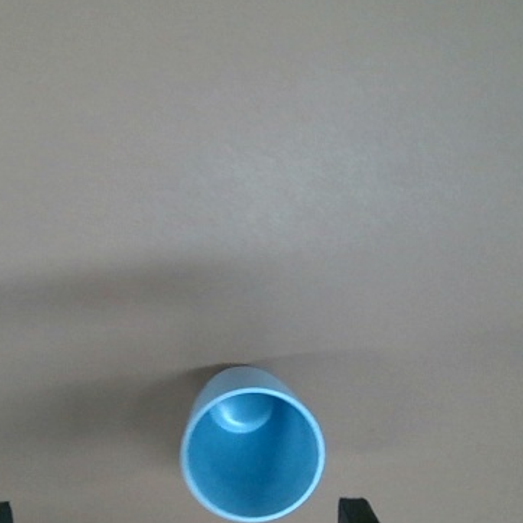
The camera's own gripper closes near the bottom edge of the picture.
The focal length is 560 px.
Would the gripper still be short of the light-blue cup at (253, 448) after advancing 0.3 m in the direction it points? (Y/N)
N
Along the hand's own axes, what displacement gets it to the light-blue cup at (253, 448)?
right 4.1 cm, then down 6.6 cm, then forward 22.3 cm
